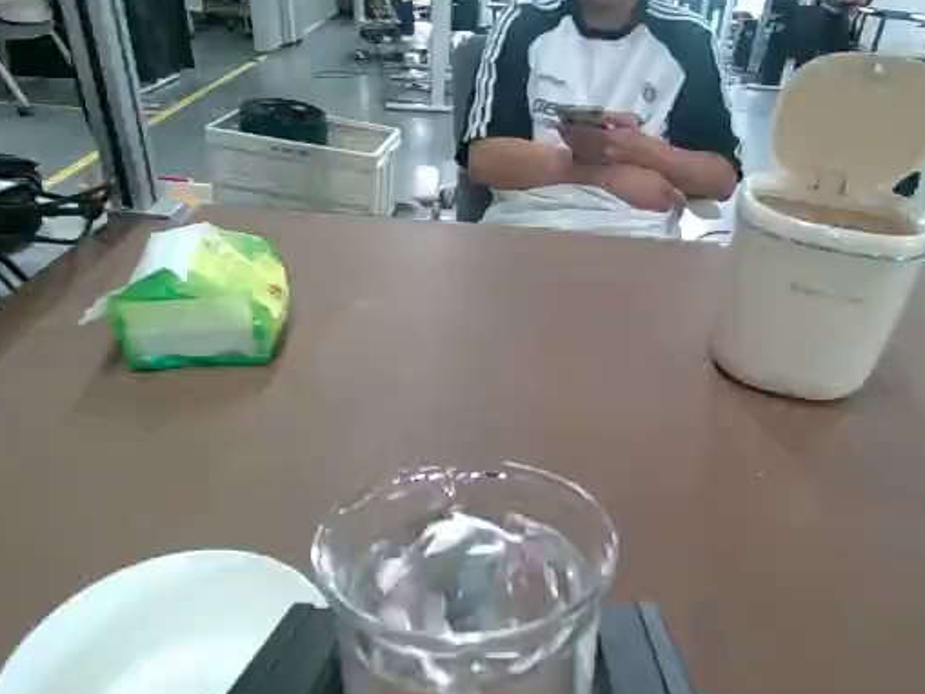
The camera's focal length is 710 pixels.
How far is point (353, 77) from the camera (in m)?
5.434
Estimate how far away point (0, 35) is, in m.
3.645
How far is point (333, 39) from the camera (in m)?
6.655
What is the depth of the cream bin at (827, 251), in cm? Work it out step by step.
Physical span: about 23.4 cm
Opposite edges: (801, 396), (864, 54)
Span in pixels = sqrt((864 - 801)^2 + (396 - 54)^2) = 348 px
Depth = focal length * physical span / span in pixels = 710 * 23.4 / 348 = 47.7 cm
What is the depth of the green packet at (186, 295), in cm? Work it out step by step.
Physical span: about 12.8 cm
Opposite edges: (103, 300), (288, 291)
Span in pixels = sqrt((288 - 103)^2 + (300 - 291)^2) = 185 px
Depth = focal length * physical span / span in pixels = 710 * 12.8 / 185 = 49.1 cm
